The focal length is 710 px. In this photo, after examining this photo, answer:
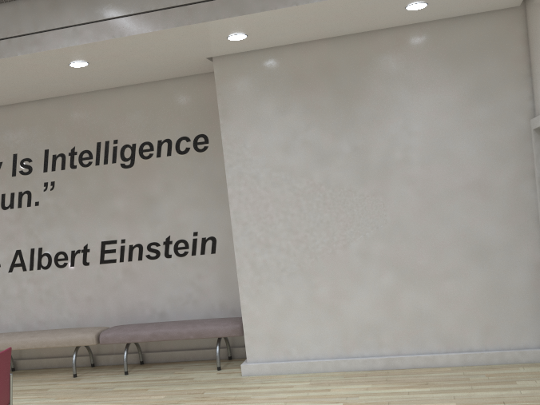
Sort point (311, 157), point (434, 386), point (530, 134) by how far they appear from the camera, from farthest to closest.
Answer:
point (311, 157), point (530, 134), point (434, 386)

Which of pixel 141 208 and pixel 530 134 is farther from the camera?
pixel 141 208

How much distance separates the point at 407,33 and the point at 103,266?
468 centimetres

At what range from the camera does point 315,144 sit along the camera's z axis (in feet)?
24.8

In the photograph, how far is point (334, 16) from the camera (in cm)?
652

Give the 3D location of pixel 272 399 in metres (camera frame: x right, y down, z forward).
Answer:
(0.03, 1.90, 6.77)

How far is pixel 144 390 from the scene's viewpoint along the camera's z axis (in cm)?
759

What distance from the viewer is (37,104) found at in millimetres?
9142

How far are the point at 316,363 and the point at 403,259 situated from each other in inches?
57.1

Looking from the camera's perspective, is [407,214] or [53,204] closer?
[407,214]

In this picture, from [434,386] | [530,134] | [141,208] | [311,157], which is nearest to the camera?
[434,386]

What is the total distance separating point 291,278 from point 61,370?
11.5 ft

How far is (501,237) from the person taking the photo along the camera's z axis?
7.19m

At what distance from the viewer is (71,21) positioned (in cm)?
642

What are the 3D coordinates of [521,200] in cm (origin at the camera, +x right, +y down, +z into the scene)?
(249, -1, 714)

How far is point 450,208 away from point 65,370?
524 centimetres

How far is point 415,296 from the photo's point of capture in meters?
7.38

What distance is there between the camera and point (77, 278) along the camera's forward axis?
9.12 meters

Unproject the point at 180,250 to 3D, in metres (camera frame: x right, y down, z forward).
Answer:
(-1.11, 0.60, 8.80)

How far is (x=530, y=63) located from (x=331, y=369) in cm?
368

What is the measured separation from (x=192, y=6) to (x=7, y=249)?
15.8 ft

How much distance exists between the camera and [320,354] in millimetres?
7615
